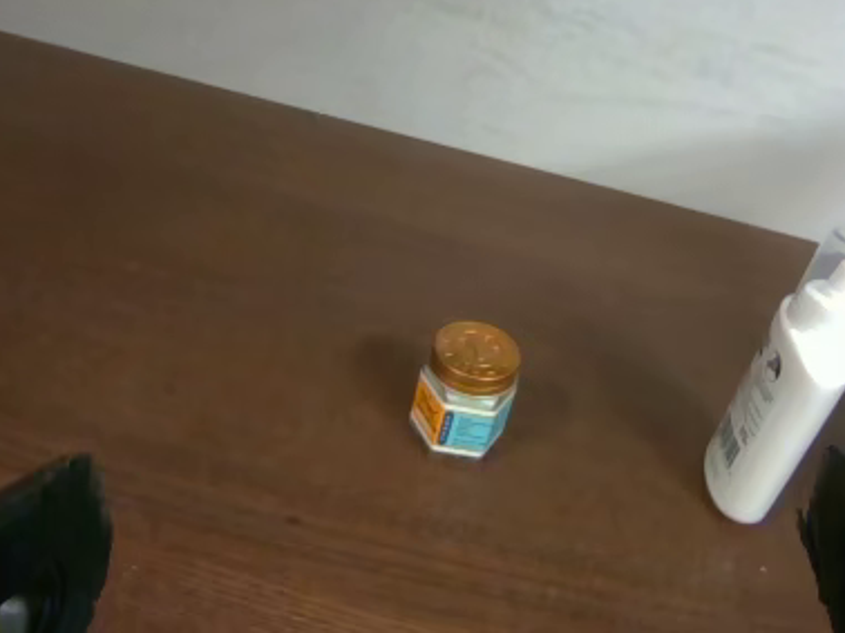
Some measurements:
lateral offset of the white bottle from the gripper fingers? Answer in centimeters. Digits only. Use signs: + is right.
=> +13.5
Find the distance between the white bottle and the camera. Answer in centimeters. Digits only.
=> 29.0
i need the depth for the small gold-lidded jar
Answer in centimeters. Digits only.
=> 31.1
